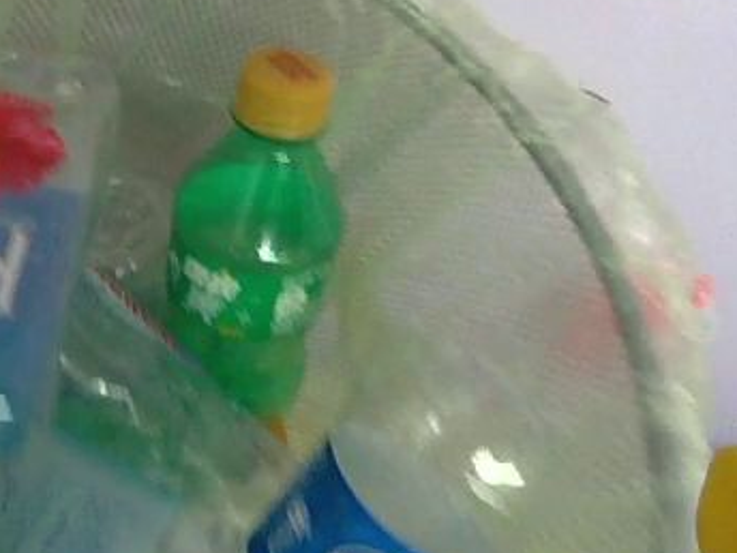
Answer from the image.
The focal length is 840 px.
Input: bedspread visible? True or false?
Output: false
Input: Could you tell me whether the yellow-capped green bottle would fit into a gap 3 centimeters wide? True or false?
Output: false
